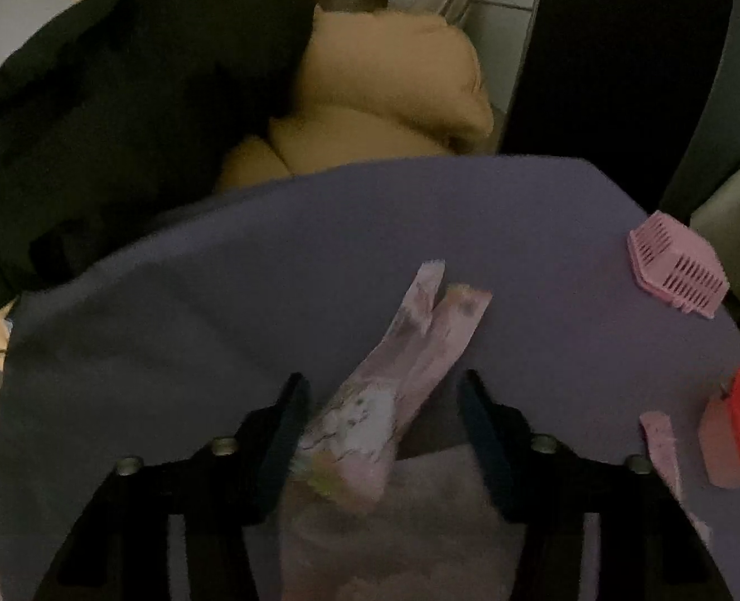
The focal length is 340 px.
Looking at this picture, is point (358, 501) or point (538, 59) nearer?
point (358, 501)

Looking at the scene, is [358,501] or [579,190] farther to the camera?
[579,190]

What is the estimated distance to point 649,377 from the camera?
0.133m

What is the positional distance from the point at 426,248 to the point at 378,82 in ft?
0.825

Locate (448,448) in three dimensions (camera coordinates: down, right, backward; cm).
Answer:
(5.6, 2.9, -11.9)

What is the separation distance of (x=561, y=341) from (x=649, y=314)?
7.8 centimetres

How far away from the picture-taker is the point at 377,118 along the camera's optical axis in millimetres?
343

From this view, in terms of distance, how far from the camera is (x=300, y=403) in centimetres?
10.5

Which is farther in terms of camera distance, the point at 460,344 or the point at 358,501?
the point at 460,344

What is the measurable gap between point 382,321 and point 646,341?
0.152m

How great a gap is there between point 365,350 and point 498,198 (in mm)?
150

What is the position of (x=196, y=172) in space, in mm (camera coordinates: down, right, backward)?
(-96, -132, -222)

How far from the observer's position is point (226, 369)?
0.458 ft

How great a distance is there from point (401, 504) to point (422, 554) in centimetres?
2.1

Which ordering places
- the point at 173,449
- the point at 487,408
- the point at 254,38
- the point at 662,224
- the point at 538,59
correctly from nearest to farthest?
the point at 487,408 → the point at 173,449 → the point at 662,224 → the point at 254,38 → the point at 538,59

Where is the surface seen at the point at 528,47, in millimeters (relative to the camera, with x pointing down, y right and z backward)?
(-526, 322, -507)

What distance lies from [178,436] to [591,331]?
0.665 feet

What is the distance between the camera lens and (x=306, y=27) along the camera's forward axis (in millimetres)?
353

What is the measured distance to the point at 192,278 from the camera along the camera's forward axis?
17.1cm

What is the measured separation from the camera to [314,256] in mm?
181

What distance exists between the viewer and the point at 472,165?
0.246m

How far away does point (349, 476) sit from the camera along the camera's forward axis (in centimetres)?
9.7

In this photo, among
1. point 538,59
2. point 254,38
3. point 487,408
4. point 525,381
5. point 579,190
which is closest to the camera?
point 487,408
